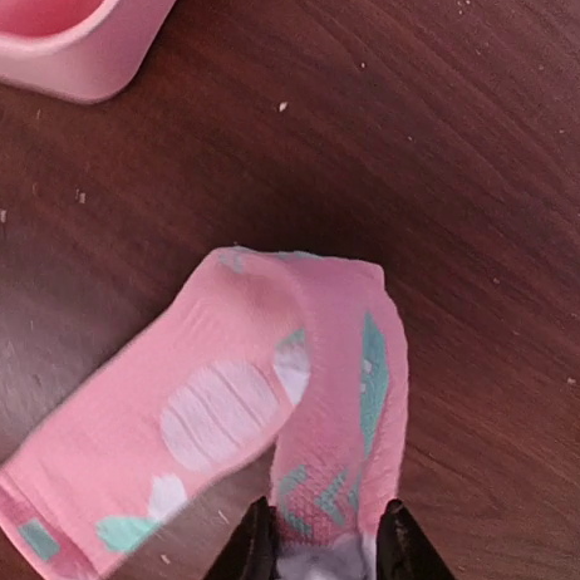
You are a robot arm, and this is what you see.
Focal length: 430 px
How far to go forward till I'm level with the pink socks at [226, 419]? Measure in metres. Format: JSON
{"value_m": 0.088}
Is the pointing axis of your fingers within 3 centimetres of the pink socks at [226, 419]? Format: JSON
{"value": false}
